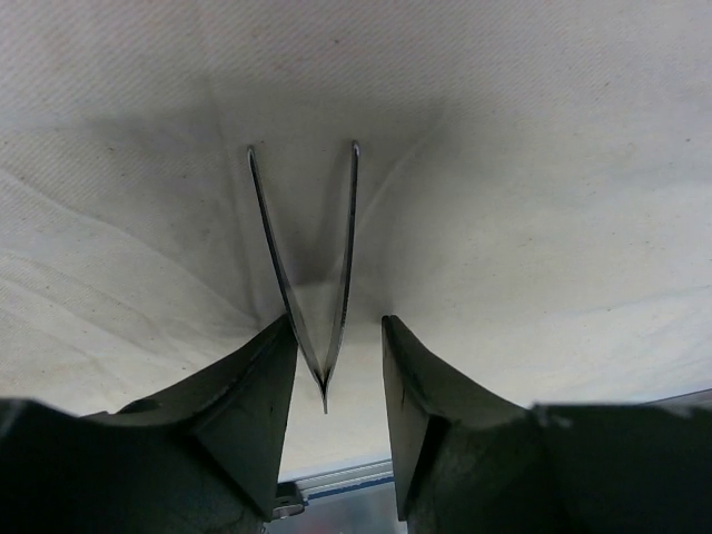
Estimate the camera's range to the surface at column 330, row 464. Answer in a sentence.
The estimated depth of the surface at column 330, row 464 from the camera is 28.6cm.
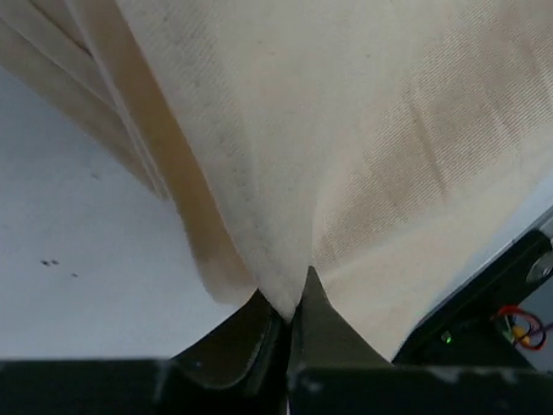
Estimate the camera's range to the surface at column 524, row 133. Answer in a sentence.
The estimated depth of the surface at column 524, row 133 from the camera is 18.8cm.
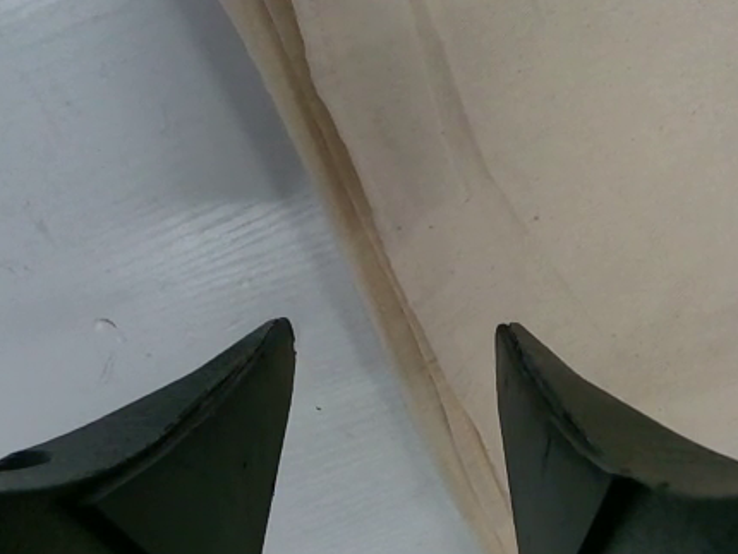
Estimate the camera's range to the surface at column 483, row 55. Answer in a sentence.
The estimated depth of the surface at column 483, row 55 from the camera is 16.6cm.
